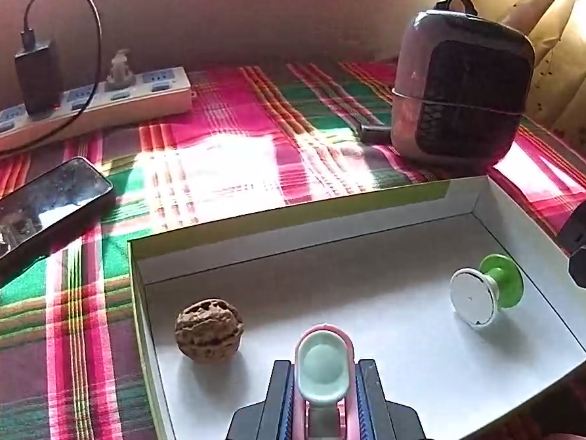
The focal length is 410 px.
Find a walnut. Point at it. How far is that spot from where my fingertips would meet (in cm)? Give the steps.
Where the fingertips would meet: at (321, 375), depth ≈ 13.1 cm
Walnut: at (210, 326), depth ≈ 17.3 cm
Ahead = object depth - fingertip depth = 17.3 - 13.1 = 4.2 cm
Right of the fingertips ≈ -4.9 cm
Down from the fingertips ≈ -1.0 cm
Distance = sqrt(ahead^2 + right^2 + down^2) = sqrt(4.2^2 + (-4.9)^2 + (-1.0)^2) = 6.5 cm
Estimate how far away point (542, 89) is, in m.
0.662
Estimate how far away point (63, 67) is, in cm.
39.1
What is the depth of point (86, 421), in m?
0.158
